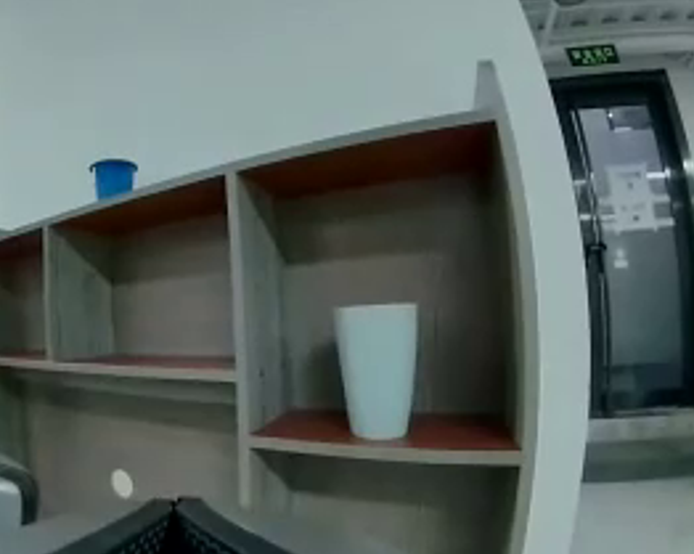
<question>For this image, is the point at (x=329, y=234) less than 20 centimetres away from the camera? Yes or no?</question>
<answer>no</answer>
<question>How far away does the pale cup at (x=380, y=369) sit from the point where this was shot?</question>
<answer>The camera is separated from the pale cup at (x=380, y=369) by 37.2 centimetres.</answer>
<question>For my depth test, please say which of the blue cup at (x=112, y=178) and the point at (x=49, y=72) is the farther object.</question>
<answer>When the blue cup at (x=112, y=178) and the point at (x=49, y=72) are compared by camera distance, the farther is the point at (x=49, y=72).</answer>
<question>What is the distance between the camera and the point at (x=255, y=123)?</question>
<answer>The z-distance from the camera to the point at (x=255, y=123) is 54.4 centimetres.</answer>
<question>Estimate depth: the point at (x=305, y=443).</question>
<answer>The camera sees the point at (x=305, y=443) at a depth of 36.3 centimetres.</answer>
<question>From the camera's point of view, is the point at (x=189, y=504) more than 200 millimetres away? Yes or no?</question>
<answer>no</answer>
